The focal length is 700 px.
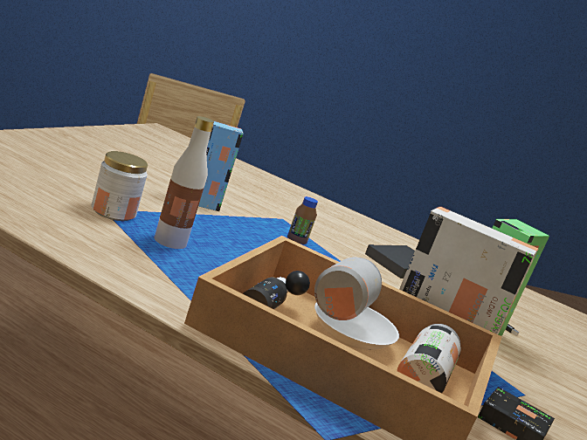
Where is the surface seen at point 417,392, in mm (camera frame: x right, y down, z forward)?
(153, 213, 865)

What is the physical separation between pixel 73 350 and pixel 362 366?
67.00 inches

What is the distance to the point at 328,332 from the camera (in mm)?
1066

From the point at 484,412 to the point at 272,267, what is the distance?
0.417 m

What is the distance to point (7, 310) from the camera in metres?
2.438

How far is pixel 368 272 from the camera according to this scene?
107.6 centimetres

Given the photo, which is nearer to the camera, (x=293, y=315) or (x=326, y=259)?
(x=293, y=315)

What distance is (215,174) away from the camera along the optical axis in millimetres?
1449

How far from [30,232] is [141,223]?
9.14 inches

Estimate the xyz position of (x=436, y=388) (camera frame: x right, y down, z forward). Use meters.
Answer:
(0.196, 0.232, 0.964)

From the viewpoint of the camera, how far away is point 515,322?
1432 millimetres

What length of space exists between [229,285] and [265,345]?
14.2 centimetres

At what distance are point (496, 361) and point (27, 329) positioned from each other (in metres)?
1.721

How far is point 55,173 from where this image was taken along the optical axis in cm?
137.7

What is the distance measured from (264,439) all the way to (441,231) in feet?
4.397

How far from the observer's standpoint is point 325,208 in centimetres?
177.5

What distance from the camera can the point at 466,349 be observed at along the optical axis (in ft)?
3.698

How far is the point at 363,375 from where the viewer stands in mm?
888

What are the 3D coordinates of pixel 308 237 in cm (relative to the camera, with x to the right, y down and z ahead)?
(3.2, 3.6, 146.0)
